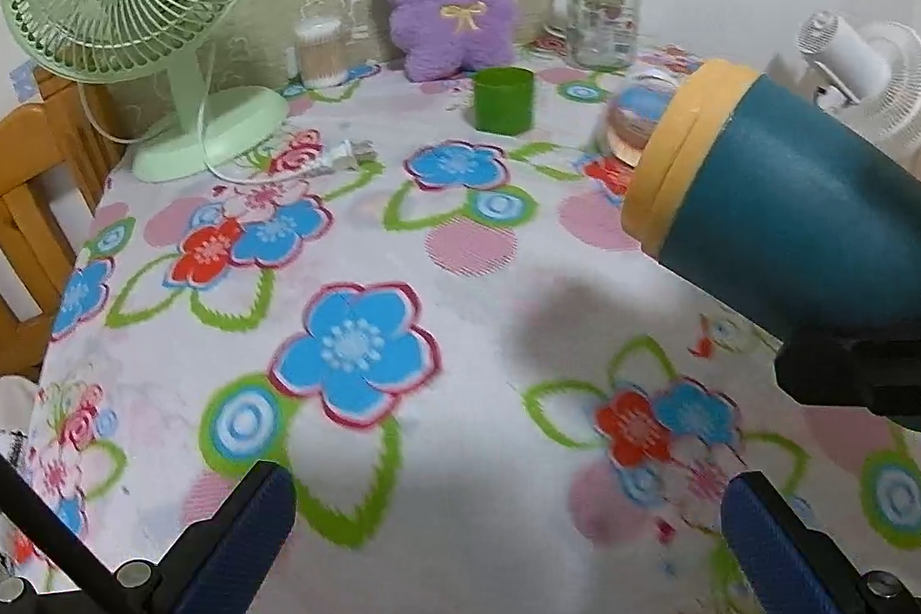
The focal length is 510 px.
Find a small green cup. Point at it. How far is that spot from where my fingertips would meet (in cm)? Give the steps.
Where the fingertips would meet: pixel (504, 453), depth ≈ 13.1 cm
Small green cup: pixel (502, 91), depth ≈ 37.4 cm
Forward = object depth - fingertip depth = 37.4 - 13.1 = 24.3 cm
Right of the fingertips ≈ -0.2 cm
Down from the fingertips ≈ -21.5 cm
Straight-line distance = sqrt(forward^2 + right^2 + down^2) = sqrt(24.3^2 + (-0.2)^2 + (-21.5)^2) = 32.4 cm
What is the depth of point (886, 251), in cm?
8.9
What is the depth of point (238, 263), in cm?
29.9
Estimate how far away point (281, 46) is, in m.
0.491
